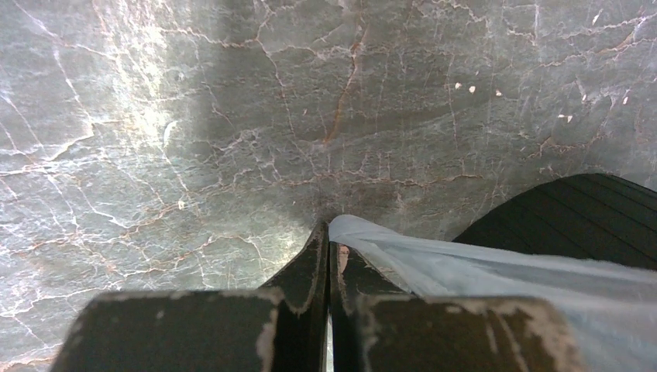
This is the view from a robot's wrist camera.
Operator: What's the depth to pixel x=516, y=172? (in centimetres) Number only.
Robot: 16.6
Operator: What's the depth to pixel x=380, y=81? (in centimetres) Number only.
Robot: 12.1
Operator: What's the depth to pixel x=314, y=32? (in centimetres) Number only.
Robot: 10.6
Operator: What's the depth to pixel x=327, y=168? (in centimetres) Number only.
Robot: 13.5
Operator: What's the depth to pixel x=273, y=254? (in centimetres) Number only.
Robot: 15.2
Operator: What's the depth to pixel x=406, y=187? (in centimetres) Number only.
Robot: 15.2
